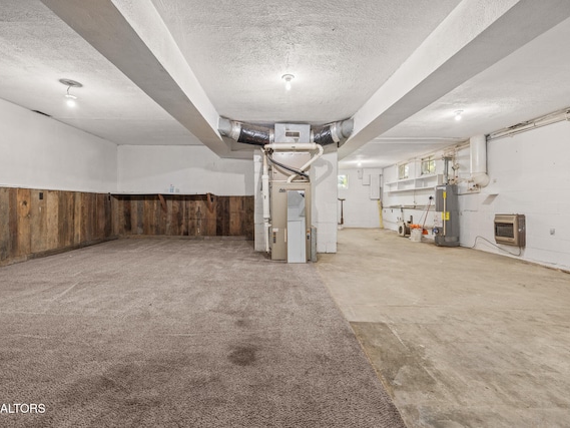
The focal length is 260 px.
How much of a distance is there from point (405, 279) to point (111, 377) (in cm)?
325

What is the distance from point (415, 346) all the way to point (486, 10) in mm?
2371

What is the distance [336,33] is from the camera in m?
2.35

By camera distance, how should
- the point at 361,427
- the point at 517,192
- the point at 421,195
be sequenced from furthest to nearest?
the point at 421,195 > the point at 517,192 > the point at 361,427

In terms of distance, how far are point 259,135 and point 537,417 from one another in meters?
4.33

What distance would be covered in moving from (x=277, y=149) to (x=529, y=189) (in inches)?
176

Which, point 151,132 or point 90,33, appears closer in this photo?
point 90,33

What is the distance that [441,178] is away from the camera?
6881mm

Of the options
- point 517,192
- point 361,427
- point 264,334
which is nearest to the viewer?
point 361,427

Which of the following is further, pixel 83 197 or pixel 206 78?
pixel 83 197

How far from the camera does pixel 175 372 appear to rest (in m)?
1.39

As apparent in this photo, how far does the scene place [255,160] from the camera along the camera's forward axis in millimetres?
5281

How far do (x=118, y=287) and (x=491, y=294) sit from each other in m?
4.11

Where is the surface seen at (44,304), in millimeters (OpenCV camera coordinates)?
(-2232, 836, 2308)

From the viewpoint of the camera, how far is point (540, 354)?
1.73 metres

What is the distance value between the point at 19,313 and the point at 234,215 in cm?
502

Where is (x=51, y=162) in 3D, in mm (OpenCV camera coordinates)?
(-4419, -966, 4711)

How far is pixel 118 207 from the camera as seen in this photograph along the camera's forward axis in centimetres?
681

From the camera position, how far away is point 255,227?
546cm

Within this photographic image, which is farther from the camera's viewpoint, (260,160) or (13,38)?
(260,160)

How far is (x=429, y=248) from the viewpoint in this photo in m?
6.00

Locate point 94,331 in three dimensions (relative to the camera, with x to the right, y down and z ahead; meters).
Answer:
(-1.39, 0.85, 1.82)

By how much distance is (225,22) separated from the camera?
2.16 meters
